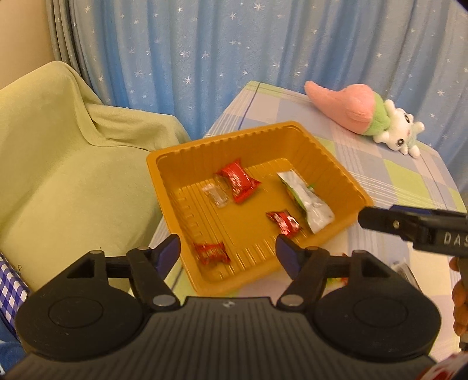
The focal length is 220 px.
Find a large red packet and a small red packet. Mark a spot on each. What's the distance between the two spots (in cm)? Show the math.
Large red packet: pixel (239, 180), depth ≈ 32.3 cm
Small red packet: pixel (282, 222), depth ≈ 29.6 cm
Gap across the image ≈ 8.4 cm
Depth gap = 32.3 − 29.6 = 2.7 cm
Distance = √(gap across the image² + depth gap²) = √(8.4² + 2.7²) = 8.8 cm
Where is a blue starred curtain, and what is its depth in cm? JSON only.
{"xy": [234, 58], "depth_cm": 68.7}
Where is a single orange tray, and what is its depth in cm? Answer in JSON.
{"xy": [347, 187], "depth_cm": 30.0}
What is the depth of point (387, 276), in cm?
6.5
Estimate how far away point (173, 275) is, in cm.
24.8
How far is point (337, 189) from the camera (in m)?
0.318
